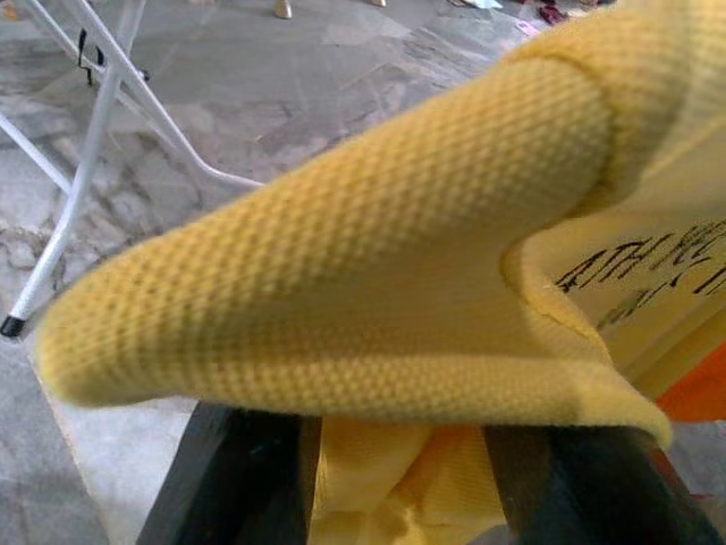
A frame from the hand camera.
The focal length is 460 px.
- the surface at (44, 195) depth value: 34.6 inches
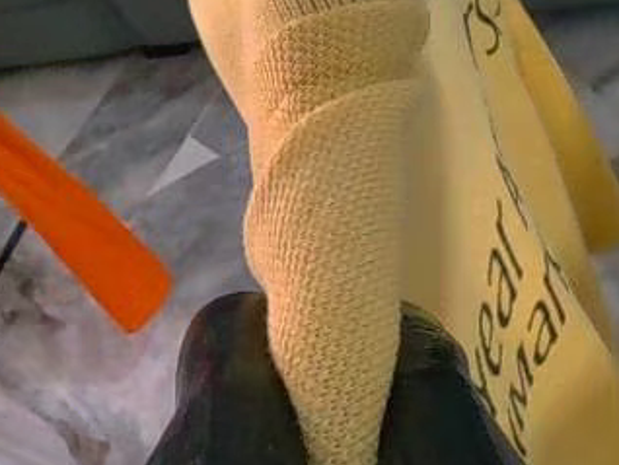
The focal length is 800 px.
- the surface at (339, 86) depth value: 3.4 inches
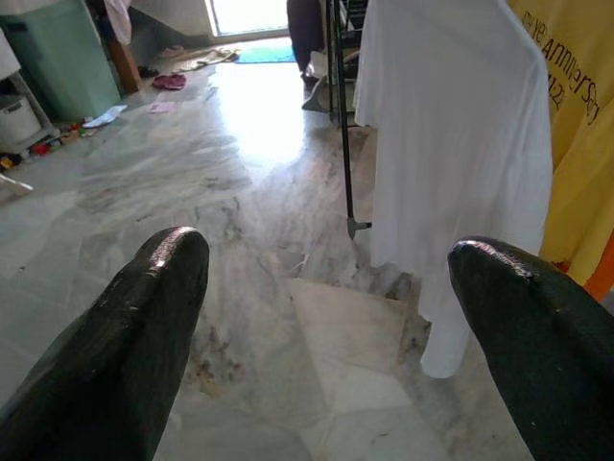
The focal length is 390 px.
- the surface at (296, 227) depth value: 48.4 inches
